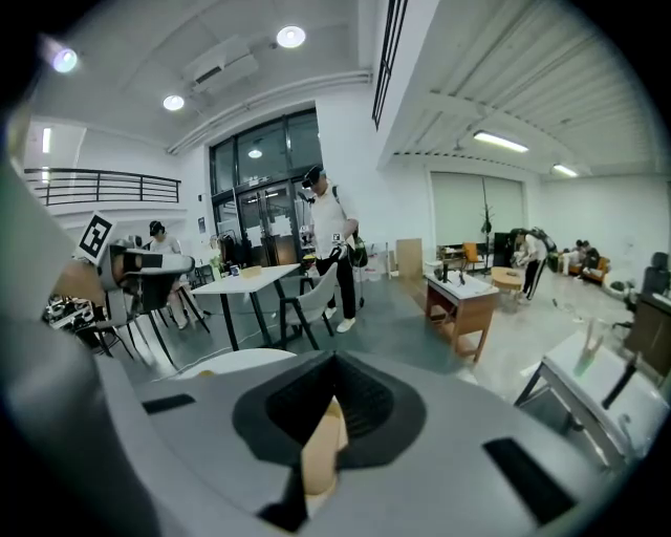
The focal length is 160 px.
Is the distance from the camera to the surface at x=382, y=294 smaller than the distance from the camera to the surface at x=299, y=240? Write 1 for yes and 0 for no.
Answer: 1
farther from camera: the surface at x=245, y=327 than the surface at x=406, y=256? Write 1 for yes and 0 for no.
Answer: 0
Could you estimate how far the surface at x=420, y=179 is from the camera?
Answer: 9.8 feet
